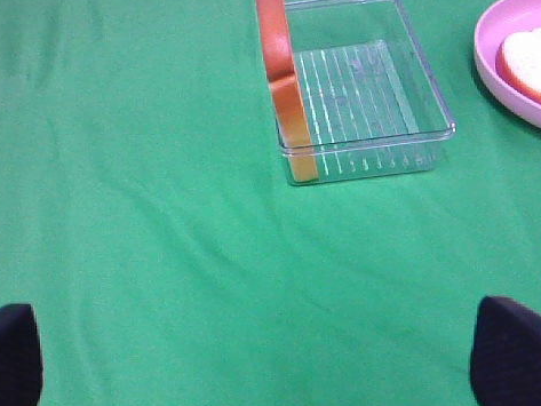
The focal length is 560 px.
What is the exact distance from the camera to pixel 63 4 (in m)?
0.641

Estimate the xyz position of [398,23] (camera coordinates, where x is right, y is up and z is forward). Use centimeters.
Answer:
(11.8, 16.6, 52.5)

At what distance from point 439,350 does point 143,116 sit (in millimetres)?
323

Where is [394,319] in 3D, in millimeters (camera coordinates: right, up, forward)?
(83, -78, 385)

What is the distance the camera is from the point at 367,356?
0.371 meters

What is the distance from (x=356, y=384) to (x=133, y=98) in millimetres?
332

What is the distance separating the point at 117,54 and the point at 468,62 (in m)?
0.349

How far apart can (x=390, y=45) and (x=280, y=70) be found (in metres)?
0.222

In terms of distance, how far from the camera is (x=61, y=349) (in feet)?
1.257

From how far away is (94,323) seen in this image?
393 mm

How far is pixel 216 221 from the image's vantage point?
0.442 m

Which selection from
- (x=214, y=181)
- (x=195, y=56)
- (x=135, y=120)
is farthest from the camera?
(x=195, y=56)

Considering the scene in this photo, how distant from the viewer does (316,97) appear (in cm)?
52.3

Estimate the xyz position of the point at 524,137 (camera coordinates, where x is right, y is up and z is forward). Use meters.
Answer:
(0.212, 0.055, 0.480)

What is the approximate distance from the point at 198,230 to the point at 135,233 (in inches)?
1.95

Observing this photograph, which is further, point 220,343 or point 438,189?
point 438,189

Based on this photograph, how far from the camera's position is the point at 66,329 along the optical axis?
0.391 m

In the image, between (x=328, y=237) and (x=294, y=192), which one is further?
(x=294, y=192)

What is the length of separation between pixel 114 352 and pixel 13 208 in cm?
16.4

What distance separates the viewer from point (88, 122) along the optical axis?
0.518m

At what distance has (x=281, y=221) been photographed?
1.440ft

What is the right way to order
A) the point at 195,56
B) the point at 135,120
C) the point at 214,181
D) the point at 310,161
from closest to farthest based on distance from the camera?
the point at 310,161
the point at 214,181
the point at 135,120
the point at 195,56

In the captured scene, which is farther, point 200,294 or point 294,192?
point 294,192
